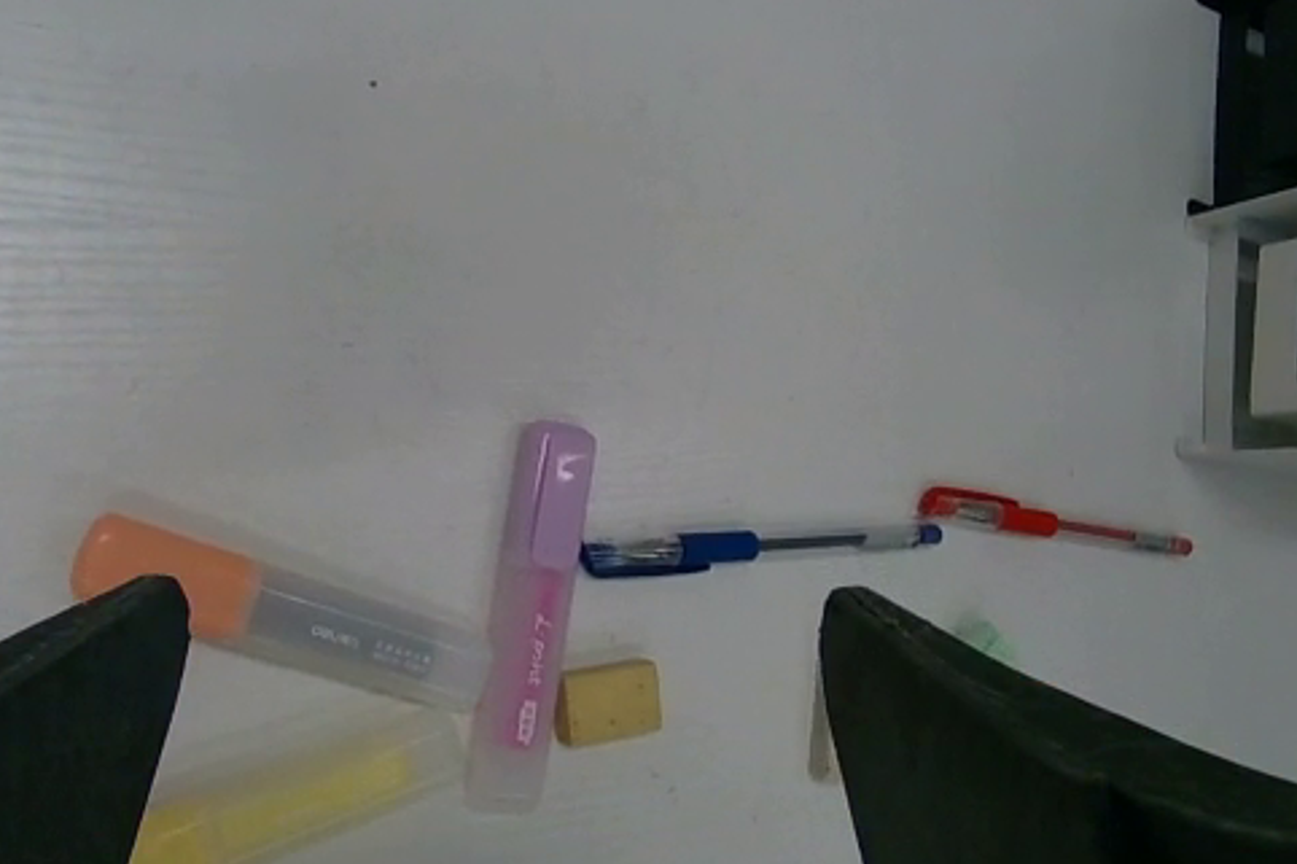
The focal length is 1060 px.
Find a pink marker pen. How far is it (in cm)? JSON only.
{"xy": [555, 453], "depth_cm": 32.4}
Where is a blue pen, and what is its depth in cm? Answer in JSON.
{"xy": [687, 553], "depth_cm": 34.2}
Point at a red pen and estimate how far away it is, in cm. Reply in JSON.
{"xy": [972, 507], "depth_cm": 39.5}
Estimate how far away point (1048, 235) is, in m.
0.425
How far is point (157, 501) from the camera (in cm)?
28.4
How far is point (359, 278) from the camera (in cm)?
30.9
